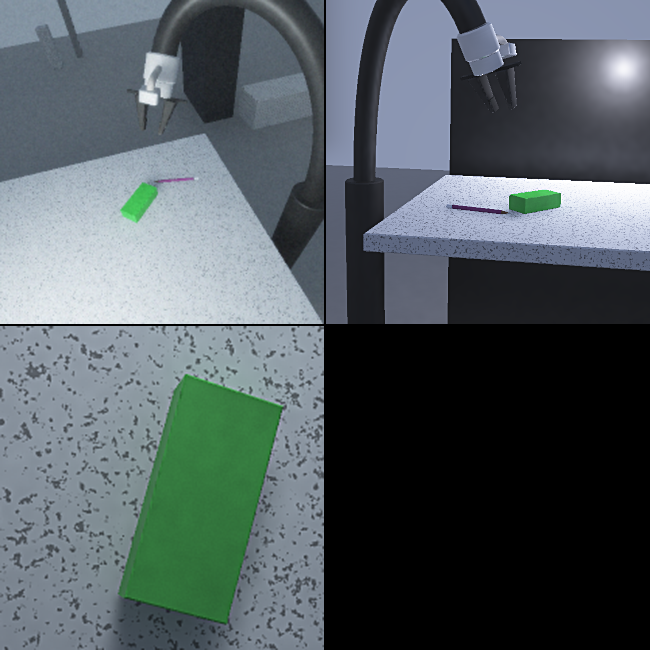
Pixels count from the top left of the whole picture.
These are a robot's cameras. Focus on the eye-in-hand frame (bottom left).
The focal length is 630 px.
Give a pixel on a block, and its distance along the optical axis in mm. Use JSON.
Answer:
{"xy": [200, 500], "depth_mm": 274}

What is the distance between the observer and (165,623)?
29.6cm

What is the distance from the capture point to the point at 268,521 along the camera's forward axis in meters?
0.309

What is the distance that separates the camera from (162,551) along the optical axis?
0.269 meters

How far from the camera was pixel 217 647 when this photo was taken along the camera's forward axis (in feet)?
0.980

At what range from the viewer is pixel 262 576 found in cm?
30.6

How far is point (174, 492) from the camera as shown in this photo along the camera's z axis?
0.272 m

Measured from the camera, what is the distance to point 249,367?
31.6 cm

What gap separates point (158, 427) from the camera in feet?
1.002
